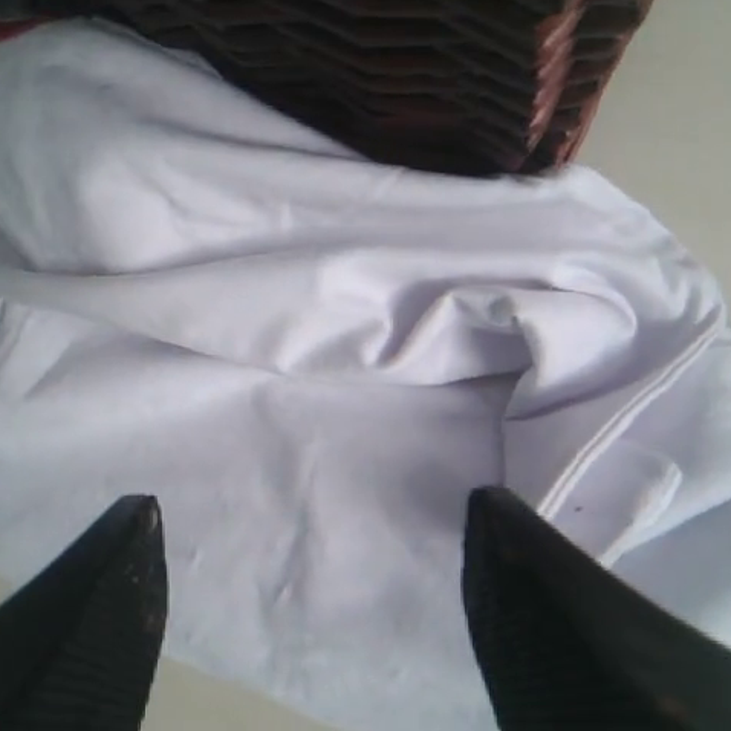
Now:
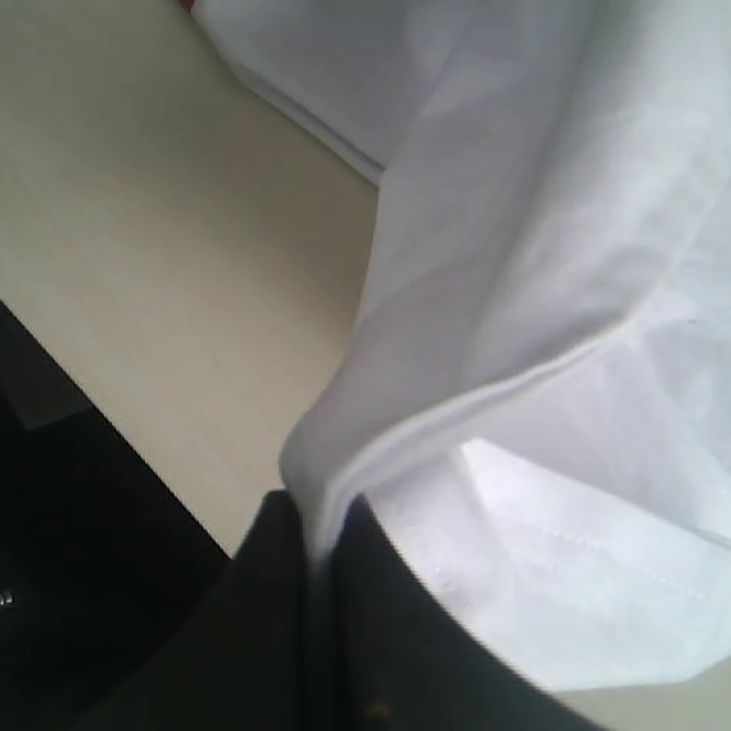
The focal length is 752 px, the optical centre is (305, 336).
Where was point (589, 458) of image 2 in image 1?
out of view
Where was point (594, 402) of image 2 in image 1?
out of view
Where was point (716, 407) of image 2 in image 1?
out of view
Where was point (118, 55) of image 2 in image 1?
out of view
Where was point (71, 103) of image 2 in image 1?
out of view
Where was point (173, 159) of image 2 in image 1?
out of view
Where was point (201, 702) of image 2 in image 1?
on the gripper
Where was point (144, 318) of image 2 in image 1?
out of view
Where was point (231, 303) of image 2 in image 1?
out of view
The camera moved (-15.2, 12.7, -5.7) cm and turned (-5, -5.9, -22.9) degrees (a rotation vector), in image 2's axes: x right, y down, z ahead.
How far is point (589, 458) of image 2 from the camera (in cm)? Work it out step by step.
Same point in image 1: out of view, so can't triangulate
Depth ~ 28.0 cm
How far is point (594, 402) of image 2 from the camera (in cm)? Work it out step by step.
Same point in image 1: out of view, so can't triangulate
Depth ~ 29.1 cm
